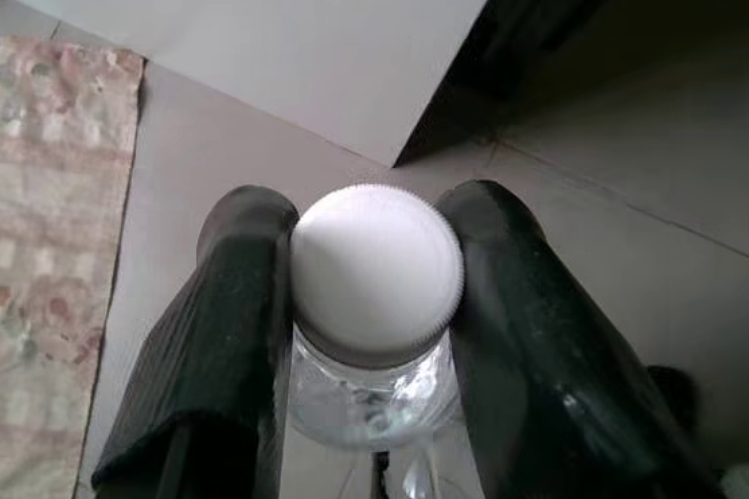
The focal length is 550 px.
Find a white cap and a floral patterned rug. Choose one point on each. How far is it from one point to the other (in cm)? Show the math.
White cap: at (374, 256), depth ≈ 8.0 cm
Floral patterned rug: at (16, 128), depth ≈ 69.7 cm
Offset across the image ≈ 41.8 cm
Depth offset = 69.7 − 8.0 = 61.7 cm
Total distance = √(offset across the image² + depth offset²) = √(41.8² + 61.7²) = 74.5 cm
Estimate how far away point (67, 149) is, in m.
0.69
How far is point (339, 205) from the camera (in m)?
0.09
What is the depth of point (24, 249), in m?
0.67
